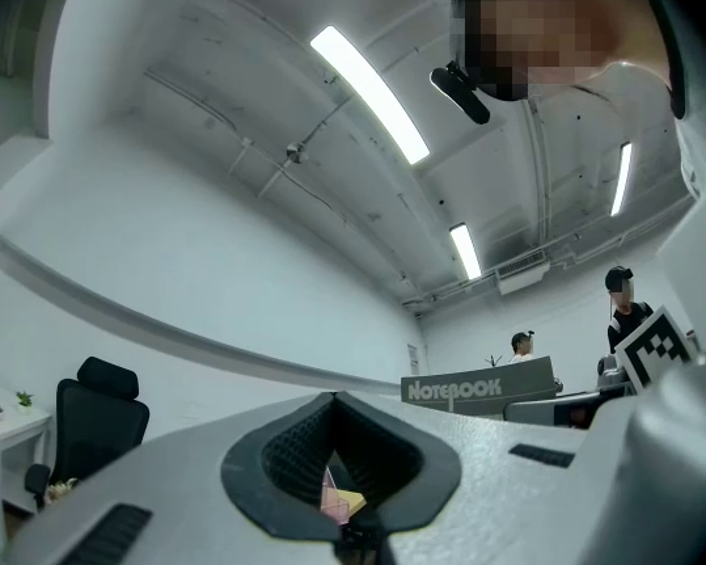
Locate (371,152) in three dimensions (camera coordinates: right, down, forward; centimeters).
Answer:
(22.4, -141.9, 197.9)

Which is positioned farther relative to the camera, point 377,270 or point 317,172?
point 377,270

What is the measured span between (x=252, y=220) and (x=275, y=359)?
53.21 inches

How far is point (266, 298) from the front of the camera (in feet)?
5.20

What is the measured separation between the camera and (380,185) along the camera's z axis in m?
2.34

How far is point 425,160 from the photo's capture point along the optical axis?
2213 millimetres

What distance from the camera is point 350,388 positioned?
2.13m

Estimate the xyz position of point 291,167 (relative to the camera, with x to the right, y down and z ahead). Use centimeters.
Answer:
(-61.9, -122.6, 186.8)

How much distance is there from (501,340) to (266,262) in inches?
172.69

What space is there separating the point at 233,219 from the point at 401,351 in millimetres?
3132

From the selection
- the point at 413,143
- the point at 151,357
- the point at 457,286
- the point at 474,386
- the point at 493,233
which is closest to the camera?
the point at 474,386

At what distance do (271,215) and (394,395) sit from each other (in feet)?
10.28

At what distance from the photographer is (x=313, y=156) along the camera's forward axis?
197.1 cm

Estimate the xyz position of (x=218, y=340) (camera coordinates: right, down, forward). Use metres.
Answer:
(-0.899, 0.382, 1.108)

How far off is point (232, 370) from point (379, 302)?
98.44 inches

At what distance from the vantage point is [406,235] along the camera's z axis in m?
3.00

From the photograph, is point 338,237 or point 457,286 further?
point 457,286

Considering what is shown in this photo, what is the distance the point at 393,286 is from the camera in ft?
12.15

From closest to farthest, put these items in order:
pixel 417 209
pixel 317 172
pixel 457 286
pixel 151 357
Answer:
pixel 151 357
pixel 317 172
pixel 417 209
pixel 457 286

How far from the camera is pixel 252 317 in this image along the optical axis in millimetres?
1396

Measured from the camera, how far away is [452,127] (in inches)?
73.87

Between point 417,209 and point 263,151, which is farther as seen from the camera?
point 417,209

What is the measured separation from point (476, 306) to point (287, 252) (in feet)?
13.26
